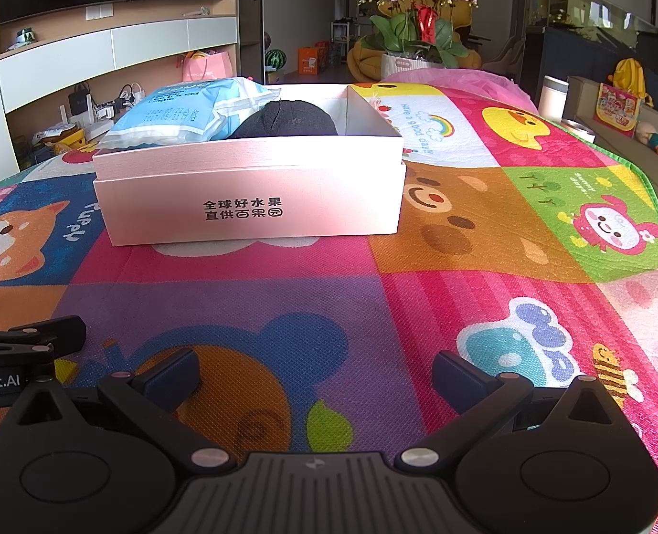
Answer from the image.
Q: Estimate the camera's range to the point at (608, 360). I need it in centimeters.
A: About 17.2 cm.
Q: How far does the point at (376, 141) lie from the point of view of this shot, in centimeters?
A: 19.5 cm or so.
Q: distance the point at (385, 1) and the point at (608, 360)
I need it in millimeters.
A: Just about 1179 mm.
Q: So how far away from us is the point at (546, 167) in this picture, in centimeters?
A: Estimated at 37.4 cm.
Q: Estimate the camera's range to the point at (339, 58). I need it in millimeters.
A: Depth: 4336 mm.
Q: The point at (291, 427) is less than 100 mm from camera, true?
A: No.
